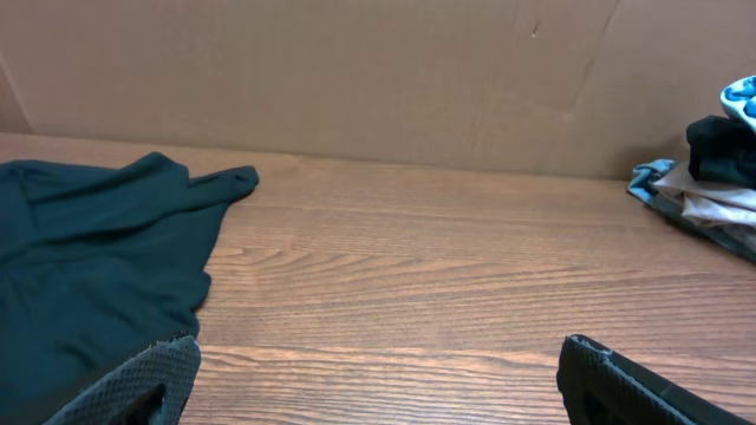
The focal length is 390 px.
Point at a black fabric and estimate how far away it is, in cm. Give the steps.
Location: (721, 137)
Edges: (721, 117), (721, 182)
Size in the image = 182 - 117 = 65 px
Actual size ≈ 8.1 cm
Depth = focal length × actual size / size in the image = 390 × 8.1 / 65 = 48.6 cm
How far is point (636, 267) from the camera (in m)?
0.45
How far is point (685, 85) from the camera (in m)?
0.58
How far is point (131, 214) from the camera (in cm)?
39.6
